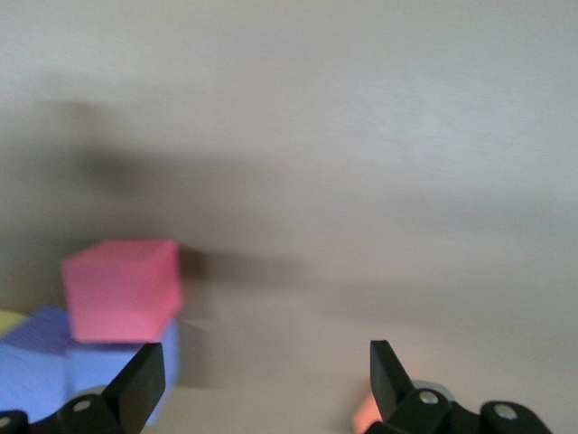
<question>From where this photo was taken, how far away is the spot at pixel (174, 42) (centimetres)? A rough figure will do.</question>
<answer>26</answer>
<question>From where this photo was taken, how far away is the spot at pixel (539, 290) (centimetres)? A rough figure will do.</question>
<answer>31</answer>
<question>From where this photo was taken, how far away is the spot at pixel (540, 287) (centimetres)? A rough figure will do.</question>
<answer>31</answer>
<question>From where this photo was taken, how far away is the spot at pixel (259, 150) (centimetres)? A rough figure will do.</question>
<answer>28</answer>
